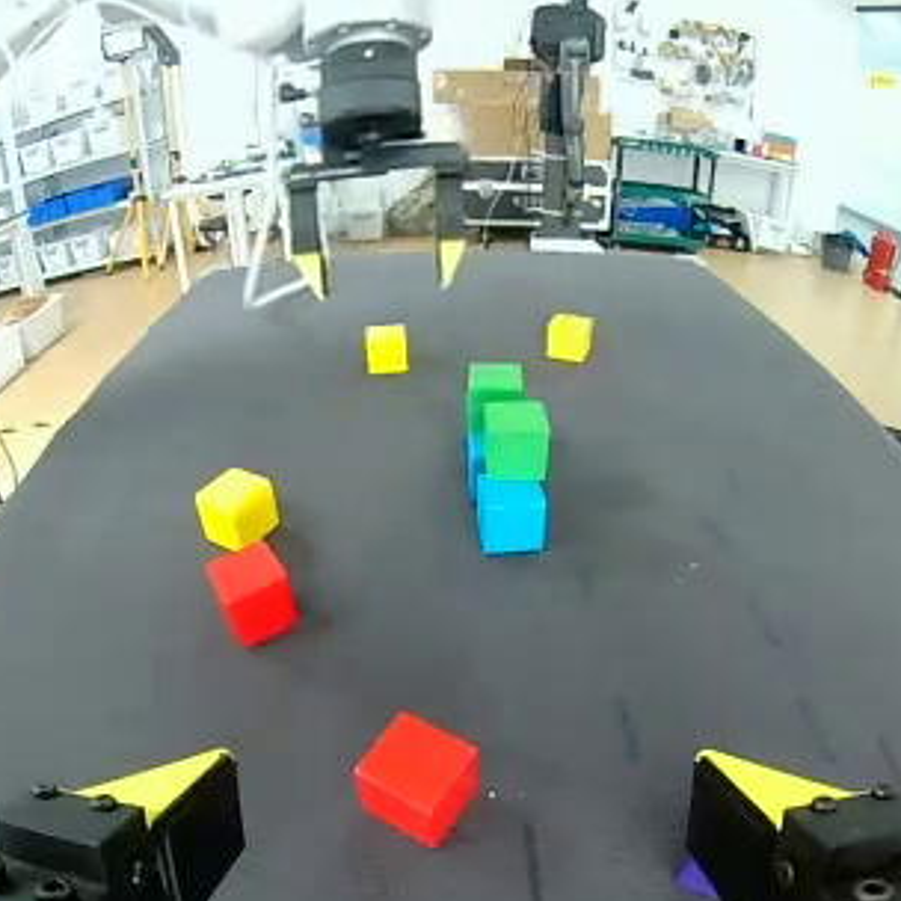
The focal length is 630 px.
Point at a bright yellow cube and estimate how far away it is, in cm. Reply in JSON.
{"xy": [570, 333], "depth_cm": 48.7}
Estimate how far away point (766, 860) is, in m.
0.070
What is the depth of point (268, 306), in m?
0.607
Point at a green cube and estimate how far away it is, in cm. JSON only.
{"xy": [517, 437], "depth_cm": 29.6}
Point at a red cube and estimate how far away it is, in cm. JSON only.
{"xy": [247, 579], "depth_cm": 25.7}
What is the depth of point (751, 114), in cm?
368.7
